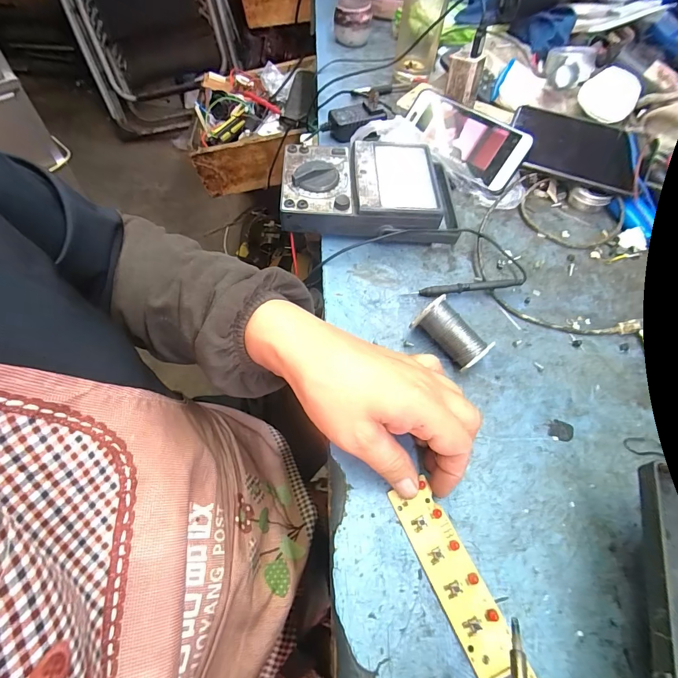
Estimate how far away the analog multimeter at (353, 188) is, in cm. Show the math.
Endpoints: (281, 184), (451, 199)
Physical size ≈ 18.9 cm
Apparent size = √((451 − 281)² + (199 − 184)²) = 171 px
Focal length ≈ 370 px
Distance = focal length × physical size ÷ apparent size = 370 × 18.9 ÷ 171 = 40.9 cm
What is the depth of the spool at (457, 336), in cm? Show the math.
Endpoints: (424, 308), (479, 361)
Physical size ≈ 6.7 cm
Apparent size = √((479 − 424)² + (361 − 308)²) = 76 px
Distance = focal length × physical size ÷ apparent size = 370 × 6.7 ÷ 76 = 32.6 cm
